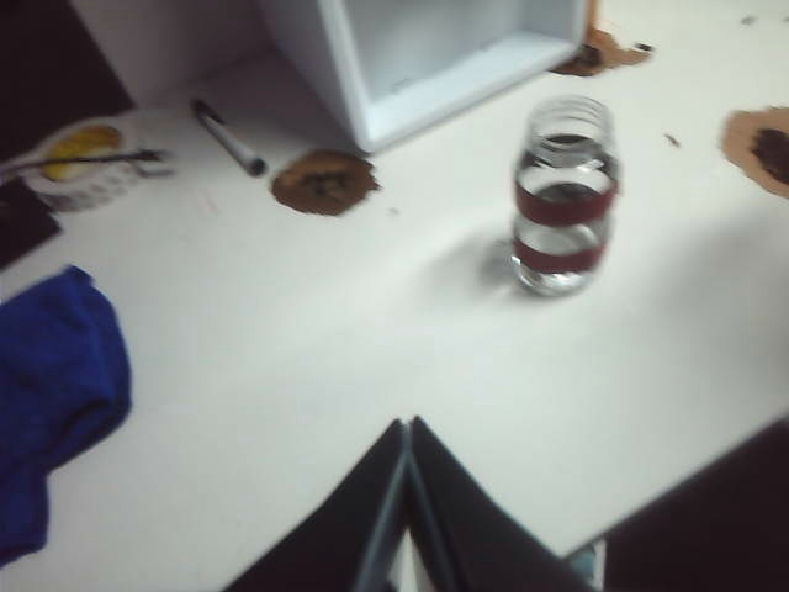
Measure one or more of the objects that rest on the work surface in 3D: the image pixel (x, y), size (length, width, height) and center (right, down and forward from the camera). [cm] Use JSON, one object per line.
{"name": "clear glass jar", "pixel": [566, 175], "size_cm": [5.7, 4.8, 13.2], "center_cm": [10.5, -5.2, 36.0]}

